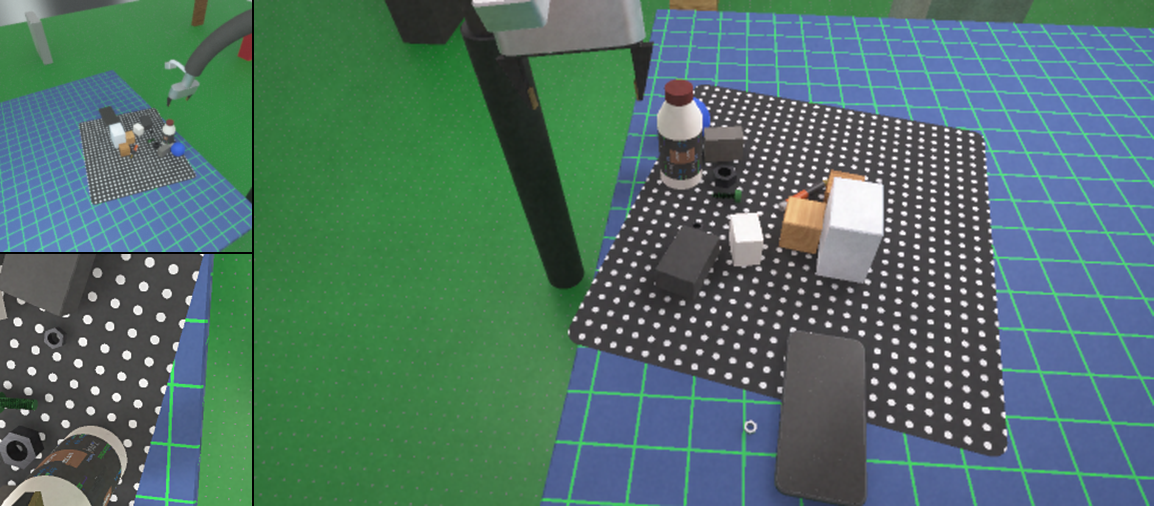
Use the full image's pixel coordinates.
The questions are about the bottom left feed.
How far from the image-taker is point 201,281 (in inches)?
9.89

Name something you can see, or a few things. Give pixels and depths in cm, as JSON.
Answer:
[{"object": "bolt", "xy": [5, 402], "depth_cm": 29.9}, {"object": "bottle", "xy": [68, 505], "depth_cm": 21.6}, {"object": "nut", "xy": [50, 339], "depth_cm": 28.5}]

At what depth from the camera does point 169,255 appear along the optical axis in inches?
9.92

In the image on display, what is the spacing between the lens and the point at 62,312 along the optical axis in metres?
0.25

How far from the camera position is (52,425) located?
0.31m

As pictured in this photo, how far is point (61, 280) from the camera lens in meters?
0.24

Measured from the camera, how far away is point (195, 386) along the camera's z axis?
0.890 ft
